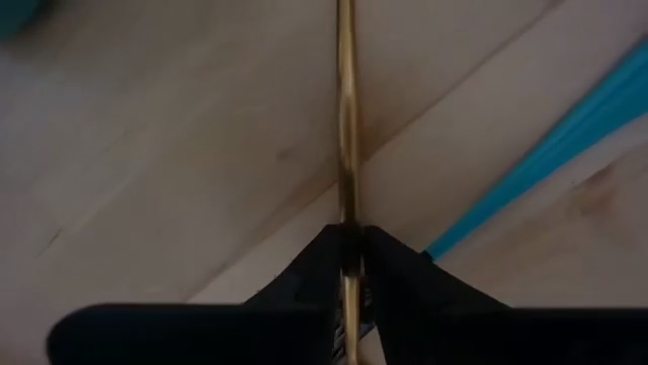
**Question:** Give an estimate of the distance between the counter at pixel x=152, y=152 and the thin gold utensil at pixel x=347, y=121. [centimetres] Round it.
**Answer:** 6

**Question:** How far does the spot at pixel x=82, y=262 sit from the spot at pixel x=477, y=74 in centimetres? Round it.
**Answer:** 13

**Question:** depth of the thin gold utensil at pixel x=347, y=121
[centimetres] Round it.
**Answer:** 9

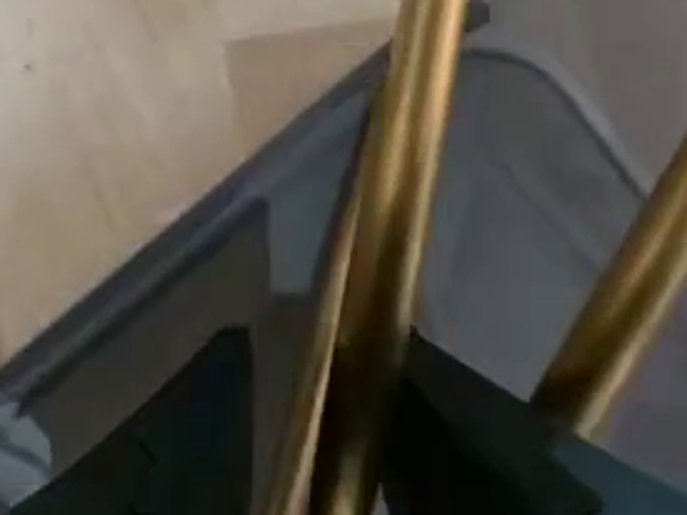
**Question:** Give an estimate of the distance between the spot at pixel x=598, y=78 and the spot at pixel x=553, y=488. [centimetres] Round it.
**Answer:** 11

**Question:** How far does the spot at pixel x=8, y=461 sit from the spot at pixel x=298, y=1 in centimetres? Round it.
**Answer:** 9

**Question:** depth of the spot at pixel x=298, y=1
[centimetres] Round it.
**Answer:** 14

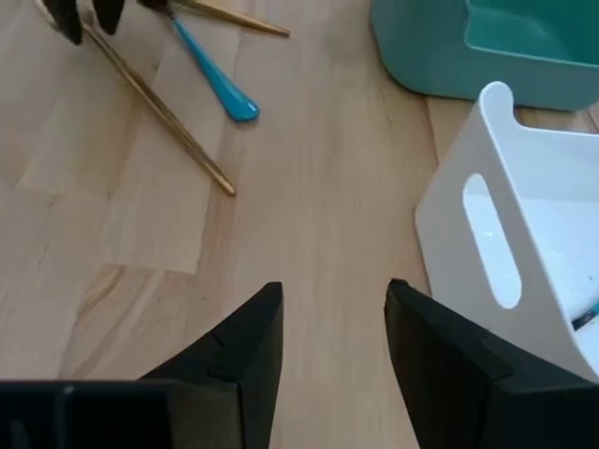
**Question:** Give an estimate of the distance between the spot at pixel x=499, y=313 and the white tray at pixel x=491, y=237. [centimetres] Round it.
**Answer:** 9

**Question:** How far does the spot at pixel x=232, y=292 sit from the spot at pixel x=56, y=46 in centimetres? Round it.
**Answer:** 19

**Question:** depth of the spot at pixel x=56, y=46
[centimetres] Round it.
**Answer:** 25

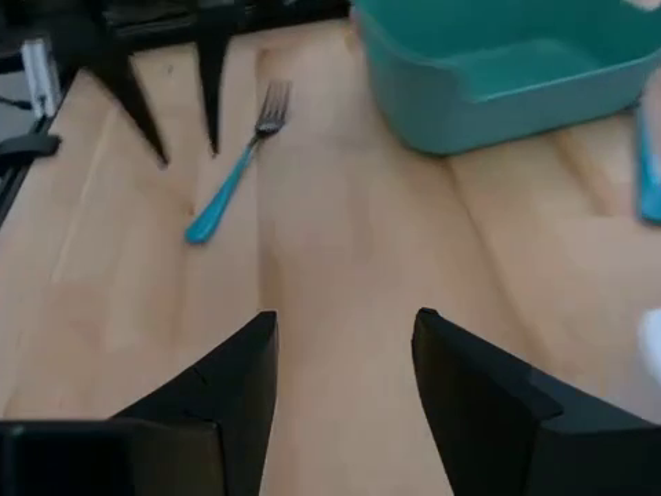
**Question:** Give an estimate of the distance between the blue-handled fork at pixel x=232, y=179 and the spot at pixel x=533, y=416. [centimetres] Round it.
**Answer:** 29

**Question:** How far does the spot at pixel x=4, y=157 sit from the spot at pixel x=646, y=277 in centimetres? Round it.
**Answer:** 47

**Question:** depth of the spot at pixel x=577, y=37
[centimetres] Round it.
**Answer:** 38

